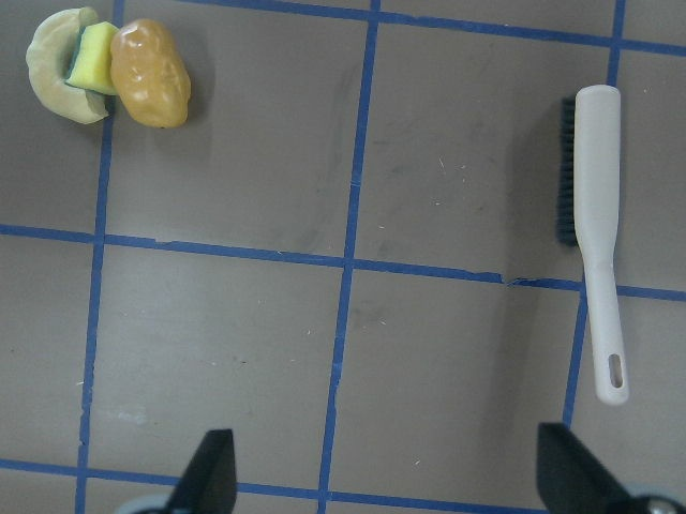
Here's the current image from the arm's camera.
- Between the point at (552, 457) and the point at (387, 218), which is at greater depth?
- the point at (387, 218)
- camera to the point at (110, 273) distance pls
- approx. 0.487 m
- Determine whether the point at (170, 417) is located at a distance greater than 0.3 m from the camera. Return a boolean.
- true
- Work out how far the point at (170, 407) is from the camera's viewpoint.
- approx. 0.497 m
- For this image, determine the depth of the point at (188, 263).
- approx. 0.487 m
- How far is the point at (170, 417) away from the point at (170, 407)?
- approx. 0.010 m
- what is distance of the point at (41, 411) to the camera
- approx. 0.496 m
